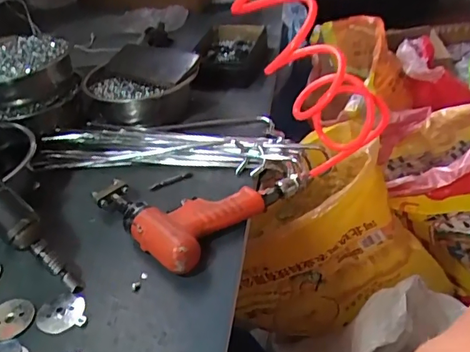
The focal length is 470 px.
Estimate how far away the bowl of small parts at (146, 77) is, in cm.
79.3
